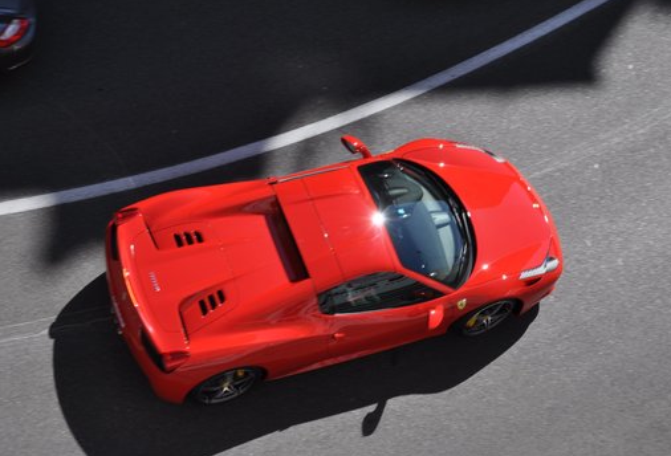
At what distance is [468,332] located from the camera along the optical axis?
25.3ft

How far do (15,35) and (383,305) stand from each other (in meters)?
4.35

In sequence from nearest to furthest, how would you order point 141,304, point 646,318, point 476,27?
point 141,304
point 646,318
point 476,27

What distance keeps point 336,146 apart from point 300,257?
217 centimetres

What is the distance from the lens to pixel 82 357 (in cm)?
748

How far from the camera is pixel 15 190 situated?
27.2 ft

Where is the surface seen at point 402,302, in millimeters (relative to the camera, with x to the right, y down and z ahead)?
(517, 578, 7046)

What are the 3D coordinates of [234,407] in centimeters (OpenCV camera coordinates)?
(-81, 144, 732)

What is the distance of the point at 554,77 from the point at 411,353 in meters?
3.54

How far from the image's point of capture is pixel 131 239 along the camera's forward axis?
23.3ft

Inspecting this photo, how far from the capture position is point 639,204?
28.3 feet

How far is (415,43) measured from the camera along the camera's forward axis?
960 centimetres

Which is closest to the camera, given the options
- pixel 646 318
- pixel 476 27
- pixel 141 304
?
pixel 141 304

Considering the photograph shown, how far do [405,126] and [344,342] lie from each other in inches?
110

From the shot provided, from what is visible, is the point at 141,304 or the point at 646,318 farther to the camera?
the point at 646,318

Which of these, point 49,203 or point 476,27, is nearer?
point 49,203

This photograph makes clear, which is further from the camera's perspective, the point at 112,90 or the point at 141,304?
the point at 112,90

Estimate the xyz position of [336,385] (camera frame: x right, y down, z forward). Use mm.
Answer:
(5, 1288, 7490)

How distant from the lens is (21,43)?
27.9 feet

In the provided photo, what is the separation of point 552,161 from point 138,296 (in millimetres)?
4275

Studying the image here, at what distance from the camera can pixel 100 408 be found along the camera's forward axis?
7.27 m

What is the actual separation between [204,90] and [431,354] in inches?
137

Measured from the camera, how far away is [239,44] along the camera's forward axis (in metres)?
9.46
